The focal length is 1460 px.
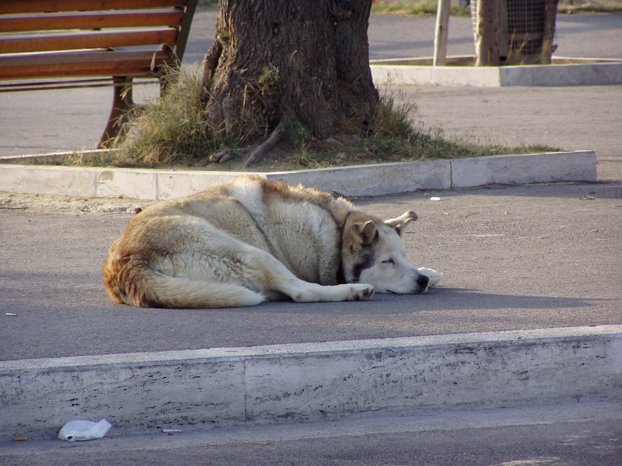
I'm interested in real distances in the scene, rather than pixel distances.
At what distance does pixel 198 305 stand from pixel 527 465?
3.36 m

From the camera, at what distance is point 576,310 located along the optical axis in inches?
333

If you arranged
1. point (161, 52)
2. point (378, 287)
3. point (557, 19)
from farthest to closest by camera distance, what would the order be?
point (557, 19) > point (161, 52) > point (378, 287)

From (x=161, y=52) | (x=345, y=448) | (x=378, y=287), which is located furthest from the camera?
(x=161, y=52)

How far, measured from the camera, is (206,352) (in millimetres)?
6902

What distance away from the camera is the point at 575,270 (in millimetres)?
10594

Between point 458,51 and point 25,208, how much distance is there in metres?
32.4

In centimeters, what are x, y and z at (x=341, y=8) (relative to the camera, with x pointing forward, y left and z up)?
(1684, -36, 259)

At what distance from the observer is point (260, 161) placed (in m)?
16.3

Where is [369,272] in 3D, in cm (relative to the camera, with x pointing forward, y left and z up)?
(1005, -40, -27)

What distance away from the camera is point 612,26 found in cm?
5516

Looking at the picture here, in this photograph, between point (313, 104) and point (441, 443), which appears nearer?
point (441, 443)

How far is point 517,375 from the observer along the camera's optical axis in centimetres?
716

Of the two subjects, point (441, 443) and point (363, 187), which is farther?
point (363, 187)

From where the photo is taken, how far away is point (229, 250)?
9.19 metres

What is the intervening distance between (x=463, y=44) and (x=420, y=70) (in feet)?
54.4

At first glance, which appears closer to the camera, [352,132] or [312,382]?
[312,382]

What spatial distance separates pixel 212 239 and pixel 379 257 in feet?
4.51

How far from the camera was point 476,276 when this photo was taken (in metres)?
10.6

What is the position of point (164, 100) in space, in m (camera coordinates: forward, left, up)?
(17.39, 1.74, 1.58)

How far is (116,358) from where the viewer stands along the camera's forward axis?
6.75 metres

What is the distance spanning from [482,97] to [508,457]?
77.8 feet

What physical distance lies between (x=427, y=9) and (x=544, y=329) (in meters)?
58.0
